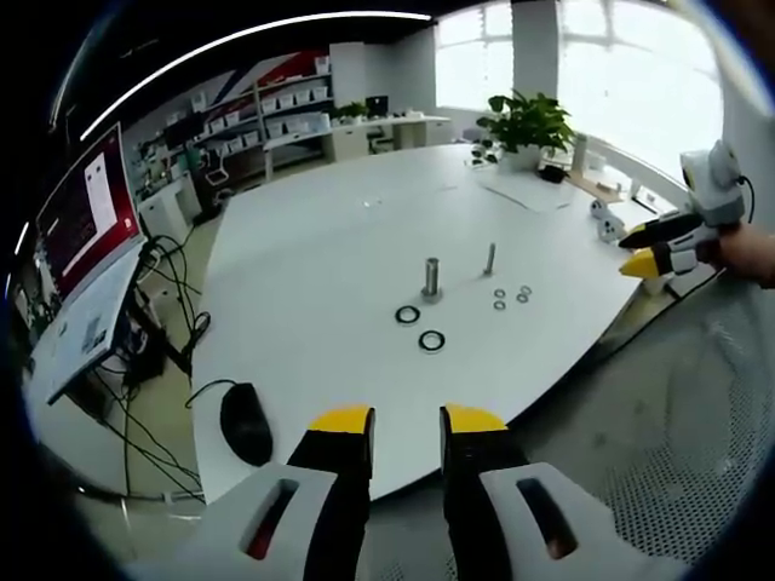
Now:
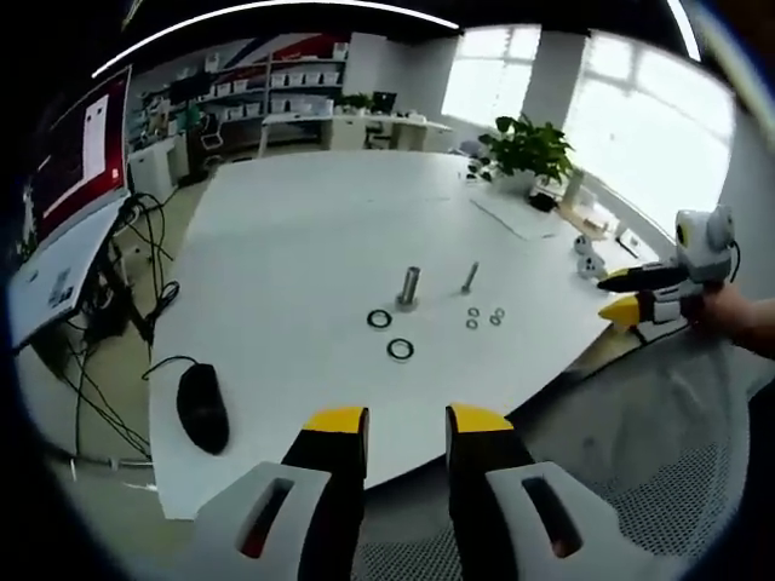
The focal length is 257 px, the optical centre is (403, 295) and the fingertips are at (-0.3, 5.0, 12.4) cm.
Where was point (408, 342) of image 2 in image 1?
[438, 333]
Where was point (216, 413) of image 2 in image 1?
[258, 427]
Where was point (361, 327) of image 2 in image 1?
[390, 325]
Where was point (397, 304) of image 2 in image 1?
[423, 297]
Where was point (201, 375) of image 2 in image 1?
[241, 394]
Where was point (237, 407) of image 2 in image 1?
[279, 418]
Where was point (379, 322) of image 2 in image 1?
[408, 318]
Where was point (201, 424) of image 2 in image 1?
[246, 440]
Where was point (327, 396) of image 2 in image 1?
[364, 396]
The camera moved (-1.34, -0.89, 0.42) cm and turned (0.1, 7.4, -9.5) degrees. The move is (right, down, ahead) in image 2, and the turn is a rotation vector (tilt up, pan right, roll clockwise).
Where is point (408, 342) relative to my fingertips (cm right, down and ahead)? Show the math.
In image 1: (438, 333)
Lens distortion: too large to triangulate
Estimated depth ≈ 34.0 cm
Right of the camera ≈ 0.6 cm
Down from the camera ≈ 6.4 cm
Offset = (right, down, depth) − fingertips = (0.6, 6.4, 34.0) − (-0.3, 5.0, 12.4) = (0.9, 1.4, 21.6) cm
Would closing now pinch that exact spot? no
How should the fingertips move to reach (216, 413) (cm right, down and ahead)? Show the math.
In image 1: (258, 427)
Lens distortion: too large to triangulate
Estimated depth ≈ 20.6 cm
Right of the camera ≈ -20.8 cm
Down from the camera ≈ 13.2 cm
Offset = (right, down, depth) − fingertips = (-20.8, 13.2, 20.6) − (-0.3, 5.0, 12.4) = (-20.5, 8.2, 8.2) cm
Would closing now pinch that exact spot? no
